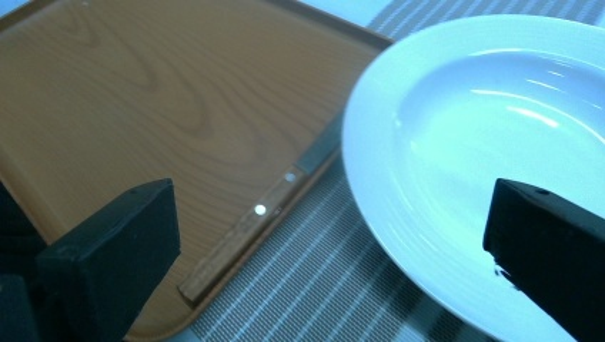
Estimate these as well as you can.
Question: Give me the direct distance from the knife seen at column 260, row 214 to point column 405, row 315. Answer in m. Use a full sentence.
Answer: A string stretched from the knife seen at column 260, row 214 to point column 405, row 315 would measure 0.100 m.

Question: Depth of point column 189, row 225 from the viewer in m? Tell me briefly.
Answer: The depth of point column 189, row 225 is 0.198 m.

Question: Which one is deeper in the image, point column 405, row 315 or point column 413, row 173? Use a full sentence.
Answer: Of the two, point column 413, row 173 and point column 405, row 315, the farther is point column 413, row 173.

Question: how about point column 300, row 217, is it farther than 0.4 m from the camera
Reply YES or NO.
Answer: NO

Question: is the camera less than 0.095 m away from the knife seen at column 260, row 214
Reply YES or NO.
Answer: NO

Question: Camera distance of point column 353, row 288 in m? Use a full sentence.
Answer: Seen from the camera, point column 353, row 288 lies at a depth of 0.172 m.

